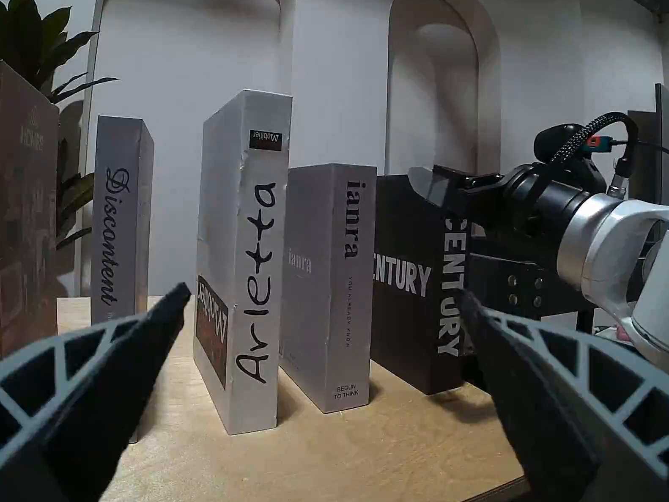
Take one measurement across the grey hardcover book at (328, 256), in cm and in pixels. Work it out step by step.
Physical span ≈ 22.0 cm
Opposite edges: (323, 411), (332, 164)
Span in pixels = √((332 - 323)² + (411 - 164)²) = 247 px
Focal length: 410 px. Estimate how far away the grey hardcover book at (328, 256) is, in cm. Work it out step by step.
Distance from the camera = focal length × physical span / span in pixels = 410 × 22.0 / 247 = 36.5 cm
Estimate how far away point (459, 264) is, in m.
0.398
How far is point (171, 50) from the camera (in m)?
1.728
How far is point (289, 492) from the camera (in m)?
0.245
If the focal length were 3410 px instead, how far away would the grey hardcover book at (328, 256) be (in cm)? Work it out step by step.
Distance from the camera = focal length × physical span / span in pixels = 3410 × 22.0 / 247 = 303.7 cm
